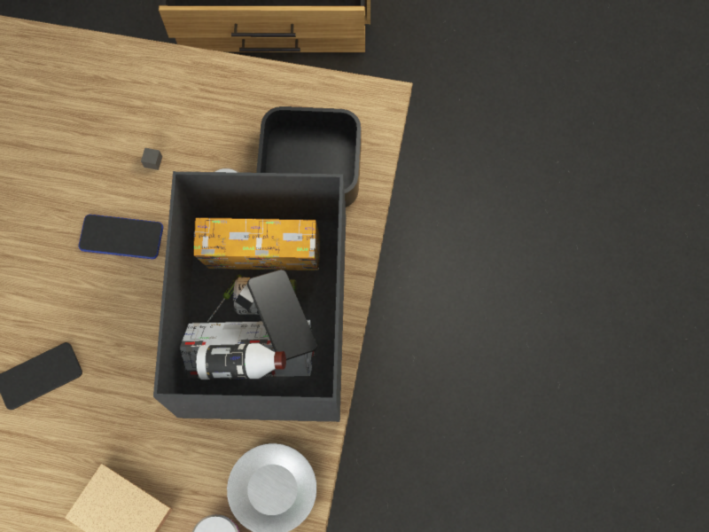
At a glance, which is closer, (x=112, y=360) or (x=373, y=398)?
(x=112, y=360)

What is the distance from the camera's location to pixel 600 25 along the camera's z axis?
2751mm

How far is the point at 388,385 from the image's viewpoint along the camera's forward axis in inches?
96.57

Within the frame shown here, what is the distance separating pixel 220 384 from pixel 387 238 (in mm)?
851

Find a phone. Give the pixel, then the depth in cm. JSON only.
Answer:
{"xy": [39, 376], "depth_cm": 185.0}

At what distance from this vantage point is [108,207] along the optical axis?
1.960 metres

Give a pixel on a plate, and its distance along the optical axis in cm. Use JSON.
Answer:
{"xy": [271, 488], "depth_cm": 178.5}

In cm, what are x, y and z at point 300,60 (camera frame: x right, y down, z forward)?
(-14.8, -56.6, 273.1)

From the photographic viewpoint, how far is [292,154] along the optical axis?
198.5 cm

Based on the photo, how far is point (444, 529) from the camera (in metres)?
2.346

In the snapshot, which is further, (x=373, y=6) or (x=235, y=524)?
(x=373, y=6)

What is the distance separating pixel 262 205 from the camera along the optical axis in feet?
6.148

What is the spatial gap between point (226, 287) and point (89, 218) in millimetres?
308

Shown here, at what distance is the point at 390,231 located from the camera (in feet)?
8.448

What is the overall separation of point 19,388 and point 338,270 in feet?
2.153

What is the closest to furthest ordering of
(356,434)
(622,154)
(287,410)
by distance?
(287,410), (356,434), (622,154)

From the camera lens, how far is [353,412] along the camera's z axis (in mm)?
2433

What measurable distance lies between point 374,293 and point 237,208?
710mm

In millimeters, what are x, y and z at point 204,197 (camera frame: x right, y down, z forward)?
(-280, -128, 1842)
